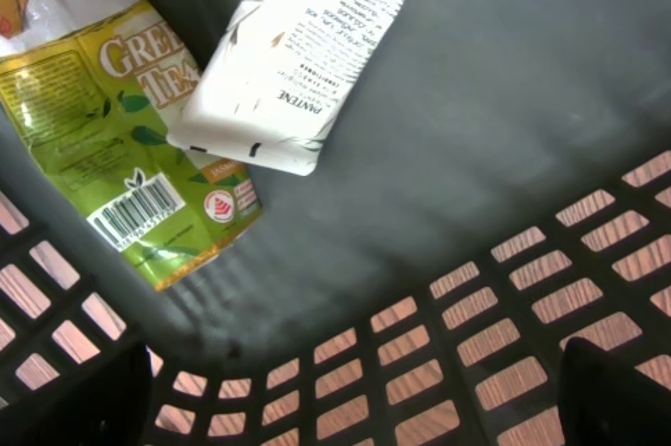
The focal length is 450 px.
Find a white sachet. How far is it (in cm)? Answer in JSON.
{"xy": [297, 58], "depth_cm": 17.4}
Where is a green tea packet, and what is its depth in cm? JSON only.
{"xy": [110, 135], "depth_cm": 18.7}
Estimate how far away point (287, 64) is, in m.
0.175
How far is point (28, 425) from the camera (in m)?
0.061
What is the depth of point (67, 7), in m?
0.159
